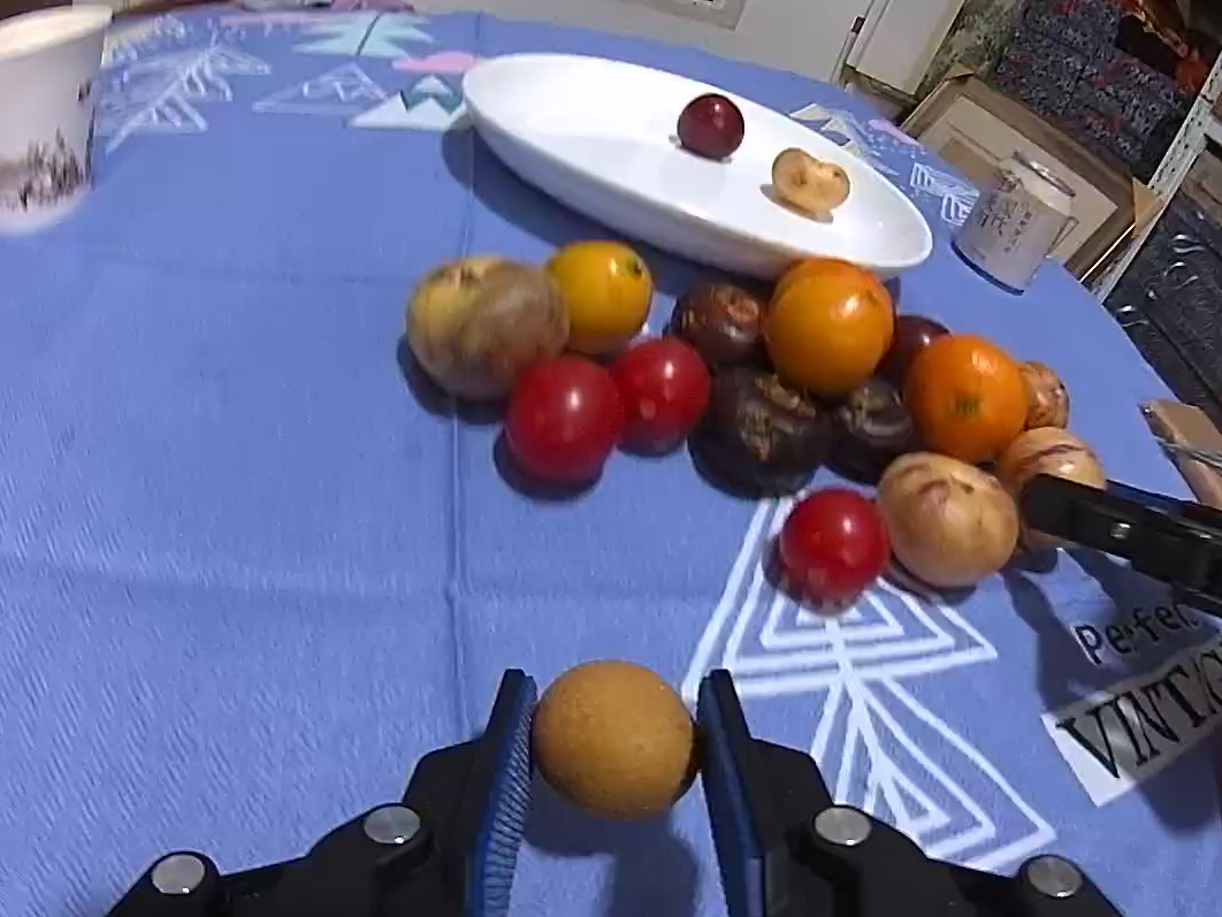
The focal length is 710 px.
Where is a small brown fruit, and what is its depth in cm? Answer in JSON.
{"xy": [613, 739], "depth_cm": 10.3}
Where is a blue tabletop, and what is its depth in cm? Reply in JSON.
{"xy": [50, 566], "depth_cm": 12.7}
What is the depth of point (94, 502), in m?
0.141
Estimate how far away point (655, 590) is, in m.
0.176
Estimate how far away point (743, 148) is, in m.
0.407
